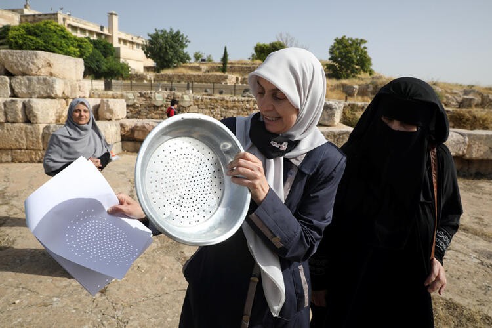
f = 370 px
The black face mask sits 1.055m from the camera.
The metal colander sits 0.937m from the camera.
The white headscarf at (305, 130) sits 1.109m from the camera.
